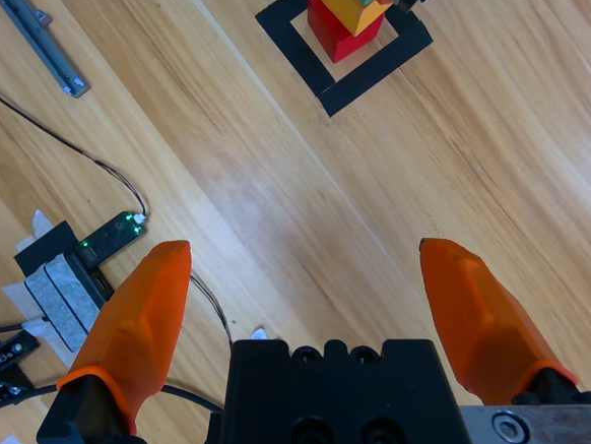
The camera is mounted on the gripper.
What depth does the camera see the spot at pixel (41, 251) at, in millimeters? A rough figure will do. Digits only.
331
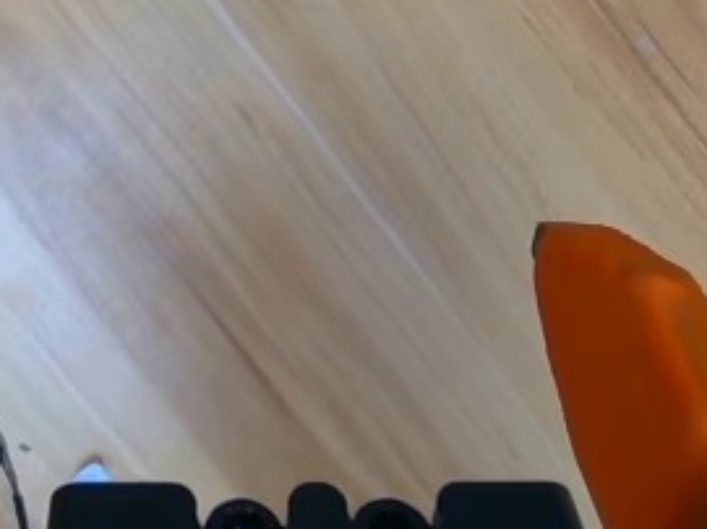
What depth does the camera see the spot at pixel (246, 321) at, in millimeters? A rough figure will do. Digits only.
330
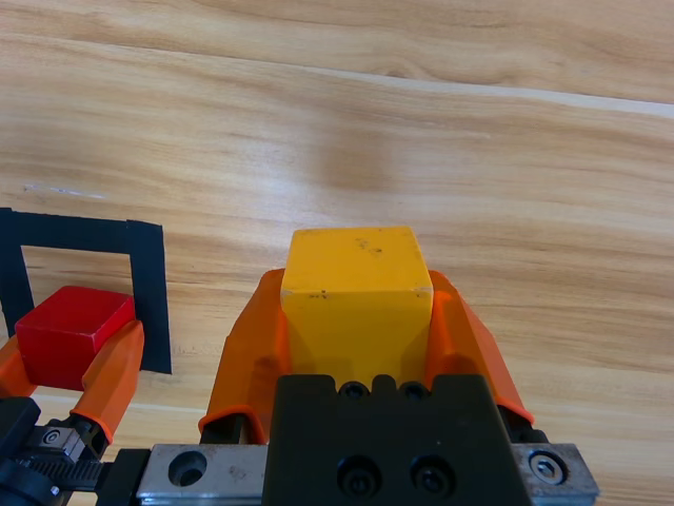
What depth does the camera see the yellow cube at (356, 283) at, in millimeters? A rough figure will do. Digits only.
113
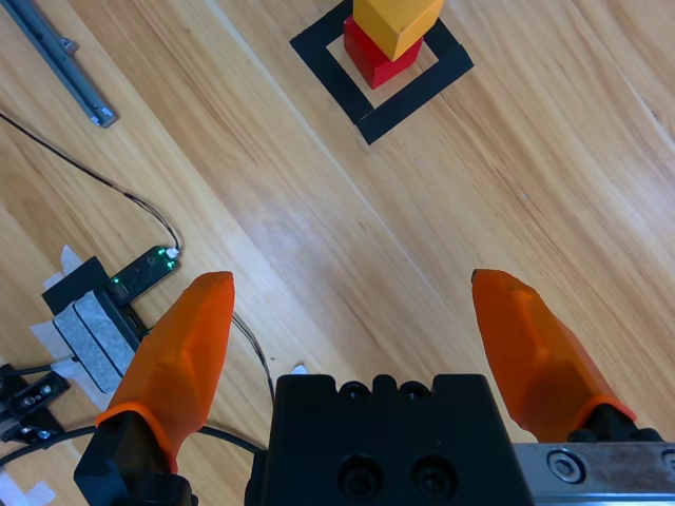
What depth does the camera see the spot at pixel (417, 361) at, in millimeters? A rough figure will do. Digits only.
334
